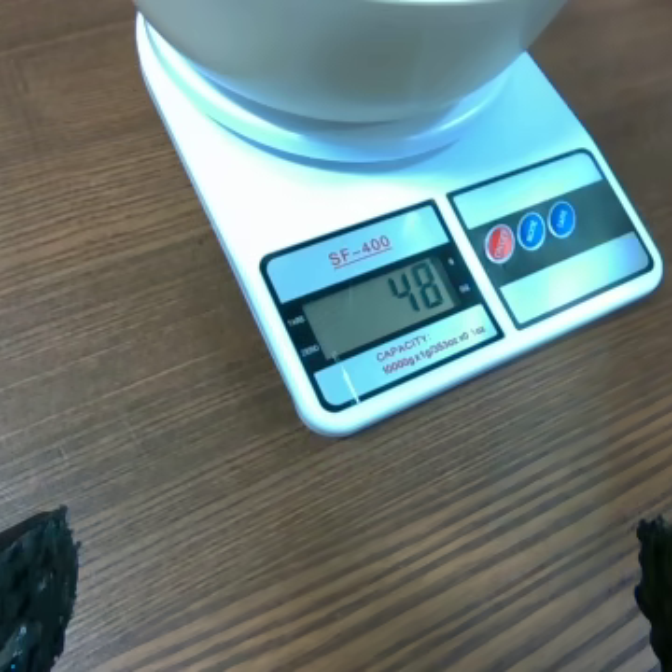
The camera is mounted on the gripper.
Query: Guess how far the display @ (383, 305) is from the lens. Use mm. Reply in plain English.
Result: Seen from the camera, the display @ (383, 305) lies at a depth of 202 millimetres.
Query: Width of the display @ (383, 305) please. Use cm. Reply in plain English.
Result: The physical width of the display @ (383, 305) comes out to 2.0 centimetres.
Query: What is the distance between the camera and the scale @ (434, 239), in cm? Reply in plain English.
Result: From the viewpoint of this photo, the scale @ (434, 239) is 21.3 centimetres away.
